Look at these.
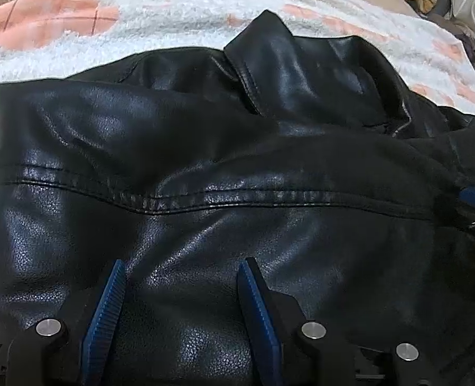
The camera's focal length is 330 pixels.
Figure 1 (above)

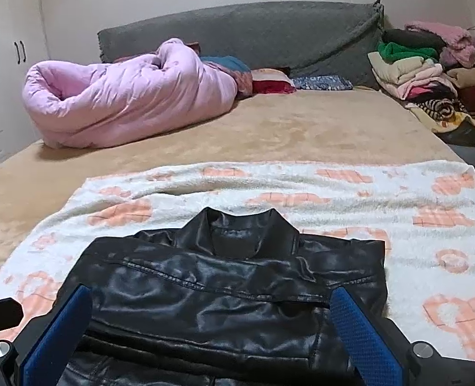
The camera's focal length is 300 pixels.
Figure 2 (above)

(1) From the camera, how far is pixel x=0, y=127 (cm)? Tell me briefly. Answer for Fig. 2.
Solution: I'd say 186 centimeters.
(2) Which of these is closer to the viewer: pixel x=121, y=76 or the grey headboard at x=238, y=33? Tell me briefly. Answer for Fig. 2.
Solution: Pixel x=121, y=76 is closer.
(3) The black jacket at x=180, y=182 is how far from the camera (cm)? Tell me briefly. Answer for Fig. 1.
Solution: The black jacket at x=180, y=182 sits about 13 centimeters away.
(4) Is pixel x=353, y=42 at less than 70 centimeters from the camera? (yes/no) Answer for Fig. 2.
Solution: no
